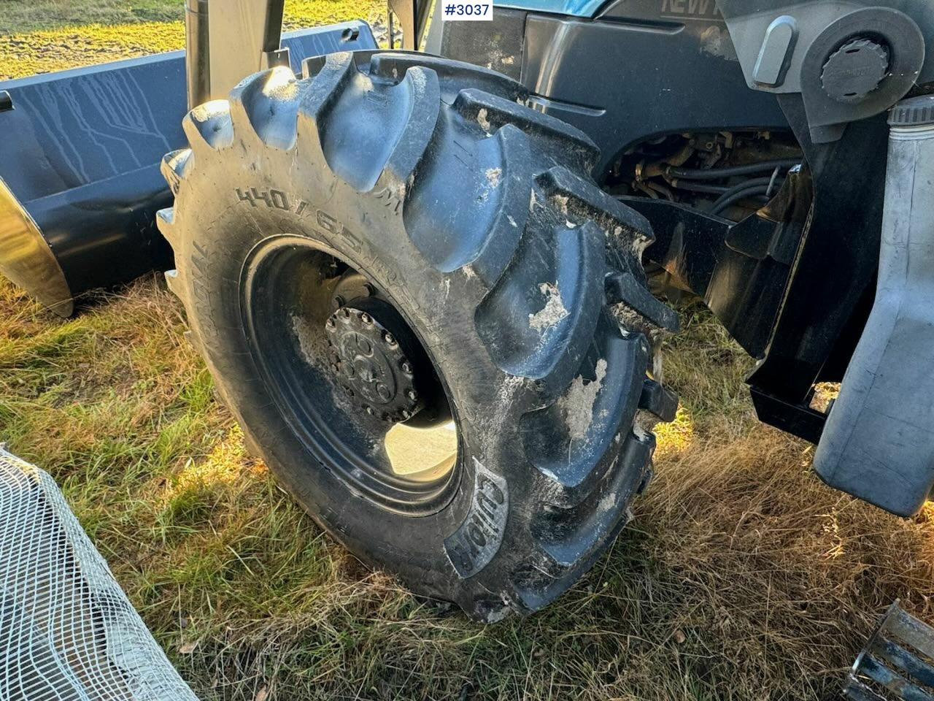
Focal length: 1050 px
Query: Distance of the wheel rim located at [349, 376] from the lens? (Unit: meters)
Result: 2.629 meters
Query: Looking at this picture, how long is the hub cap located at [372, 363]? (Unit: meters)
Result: 0.311 meters
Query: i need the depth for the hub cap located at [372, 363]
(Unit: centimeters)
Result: 253.0 centimeters
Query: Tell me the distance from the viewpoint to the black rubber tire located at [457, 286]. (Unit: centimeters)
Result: 200.2 centimeters
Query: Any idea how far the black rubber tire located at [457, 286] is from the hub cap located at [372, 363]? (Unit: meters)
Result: 0.588 meters
